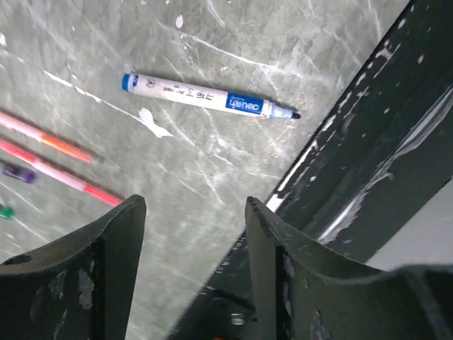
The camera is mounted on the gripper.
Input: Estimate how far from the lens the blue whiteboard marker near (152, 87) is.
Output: The camera is 23.9 centimeters from the blue whiteboard marker near (152, 87).
